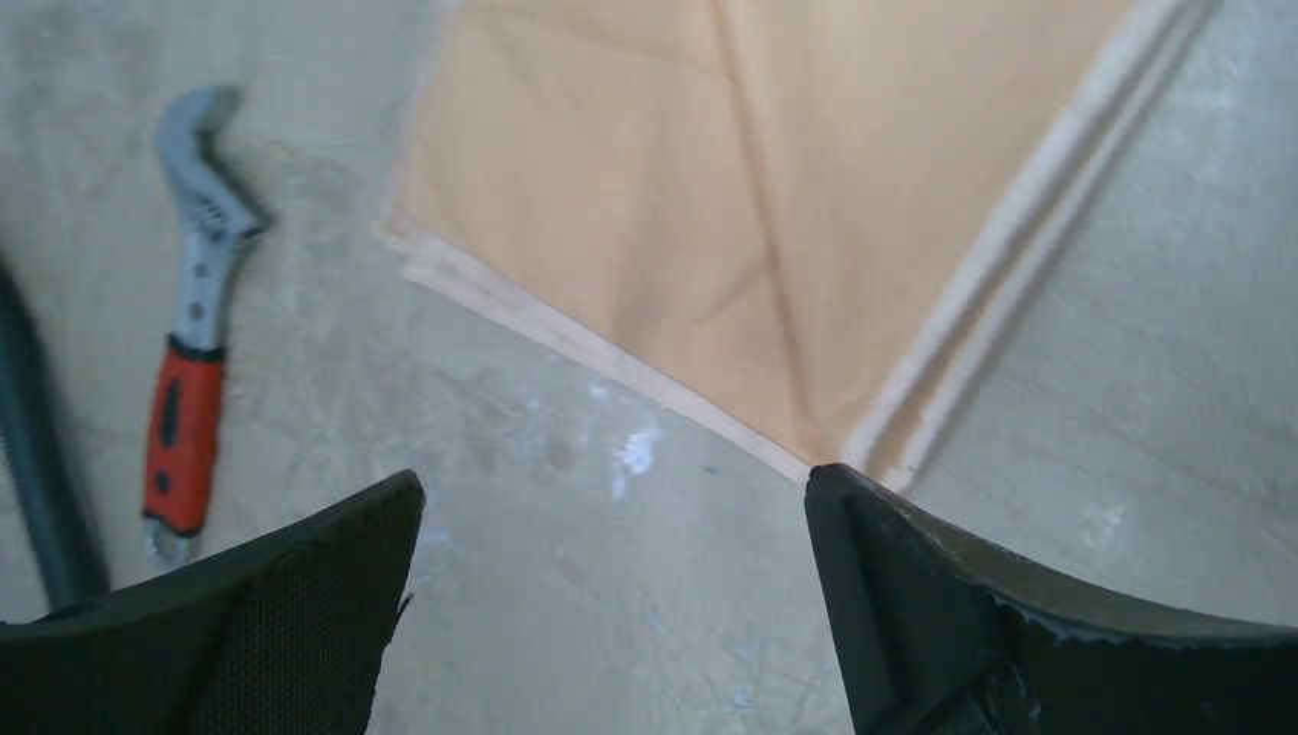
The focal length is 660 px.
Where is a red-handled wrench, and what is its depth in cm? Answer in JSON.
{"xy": [222, 221], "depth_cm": 29.8}
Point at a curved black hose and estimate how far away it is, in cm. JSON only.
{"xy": [74, 574], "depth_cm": 37.4}
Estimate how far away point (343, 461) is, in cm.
32.0
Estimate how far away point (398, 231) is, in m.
0.29
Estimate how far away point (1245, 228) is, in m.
0.19
